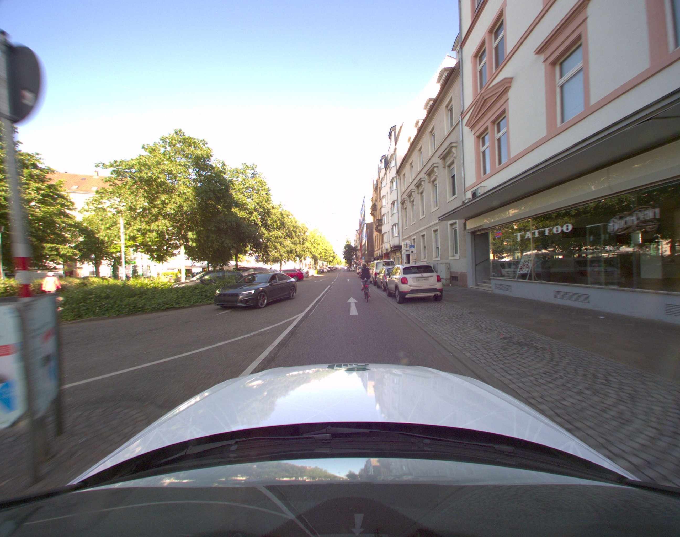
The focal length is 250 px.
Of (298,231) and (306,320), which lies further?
(298,231)

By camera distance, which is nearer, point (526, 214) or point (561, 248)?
point (526, 214)

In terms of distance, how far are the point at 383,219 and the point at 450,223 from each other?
25993mm

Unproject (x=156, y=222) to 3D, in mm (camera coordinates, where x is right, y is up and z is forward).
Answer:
(-11868, 2748, 16024)

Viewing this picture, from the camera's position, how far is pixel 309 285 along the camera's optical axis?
2147 cm

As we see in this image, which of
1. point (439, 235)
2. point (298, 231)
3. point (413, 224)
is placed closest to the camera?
point (439, 235)

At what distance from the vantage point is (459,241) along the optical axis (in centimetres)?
1440

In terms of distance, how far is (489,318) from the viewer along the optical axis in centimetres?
646

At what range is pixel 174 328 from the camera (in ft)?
21.7

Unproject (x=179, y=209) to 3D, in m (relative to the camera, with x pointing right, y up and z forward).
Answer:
(-9.34, 3.22, 14.34)

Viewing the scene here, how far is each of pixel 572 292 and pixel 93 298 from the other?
15.0m

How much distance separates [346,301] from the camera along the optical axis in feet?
36.8

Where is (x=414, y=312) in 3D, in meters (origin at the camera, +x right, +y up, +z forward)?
(2.22, -1.42, 8.11)

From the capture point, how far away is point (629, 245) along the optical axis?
35.6 ft

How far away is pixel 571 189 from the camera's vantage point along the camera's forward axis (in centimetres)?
695

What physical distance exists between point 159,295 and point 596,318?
14.0 m

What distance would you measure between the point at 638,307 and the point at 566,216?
944 centimetres

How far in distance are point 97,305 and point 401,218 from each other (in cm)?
2567

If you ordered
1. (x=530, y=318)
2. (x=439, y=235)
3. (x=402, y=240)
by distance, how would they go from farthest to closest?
(x=402, y=240) → (x=439, y=235) → (x=530, y=318)

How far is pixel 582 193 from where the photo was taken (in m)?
6.63

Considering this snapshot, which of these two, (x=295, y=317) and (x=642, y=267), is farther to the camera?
(x=642, y=267)

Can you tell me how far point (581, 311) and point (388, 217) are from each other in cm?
3161

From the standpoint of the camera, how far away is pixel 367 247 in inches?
2995
